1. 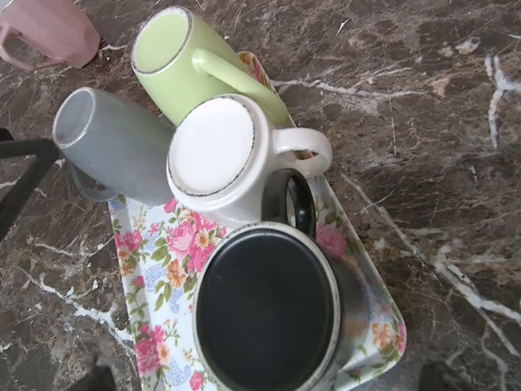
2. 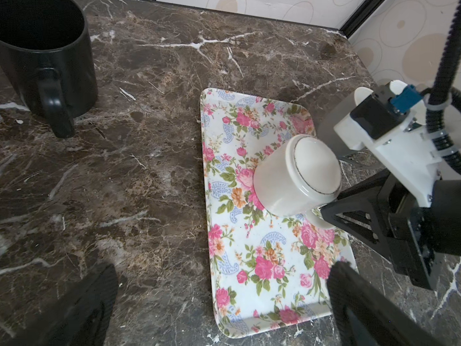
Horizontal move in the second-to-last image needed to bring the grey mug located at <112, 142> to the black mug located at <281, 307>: right.
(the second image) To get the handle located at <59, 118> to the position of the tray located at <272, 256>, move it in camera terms 21.2 cm to the right, 15.2 cm down and 8.1 cm forward.
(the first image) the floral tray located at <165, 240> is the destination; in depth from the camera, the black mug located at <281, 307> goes farther
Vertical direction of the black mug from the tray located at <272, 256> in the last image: up
